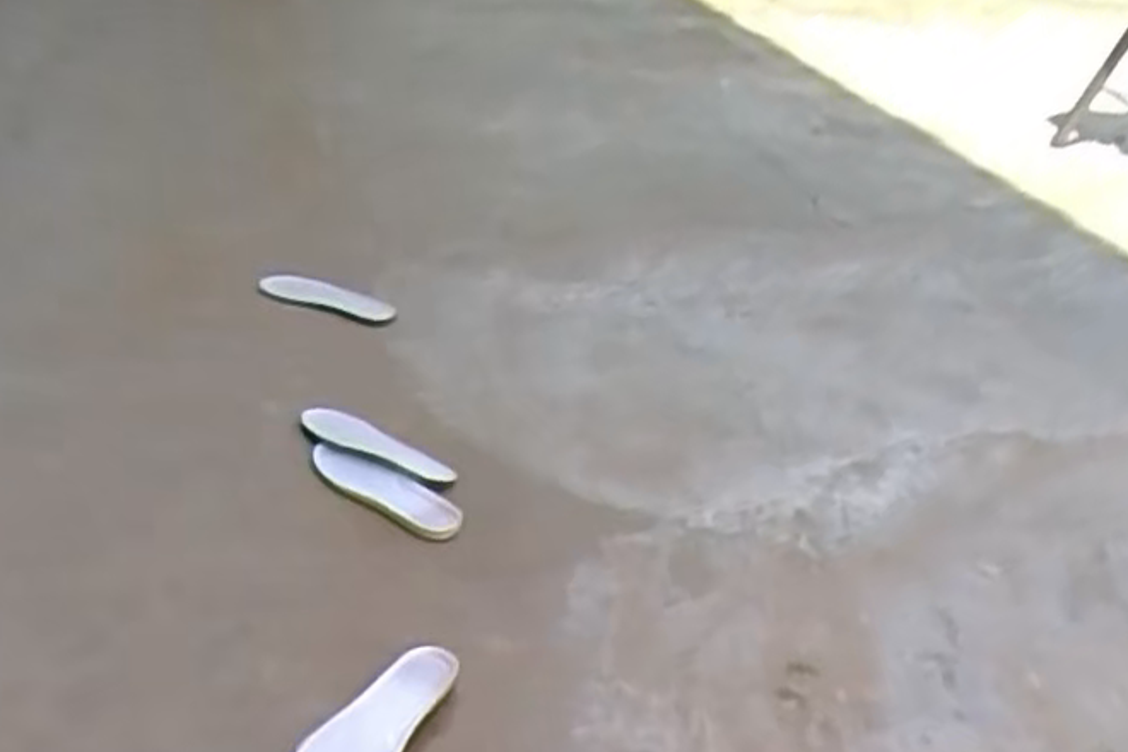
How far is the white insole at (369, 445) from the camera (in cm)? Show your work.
Edge pixels: (300, 415), (457, 475)
True span ≈ 20.4 cm
Apparent span = √((457 − 300)² + (475 − 415)²) = 168 px
Focal length ≈ 1140 px
Depth = focal length × true span / apparent span = 1140 × 20.4 / 168 = 138.4 cm
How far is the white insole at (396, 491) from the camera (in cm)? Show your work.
Edge pixels: (311, 450), (459, 531)
True span ≈ 19.6 cm
Apparent span = √((459 − 311)² + (531 − 450)²) = 169 px
Depth = focal length × true span / apparent span = 1140 × 19.6 / 169 = 132.2 cm
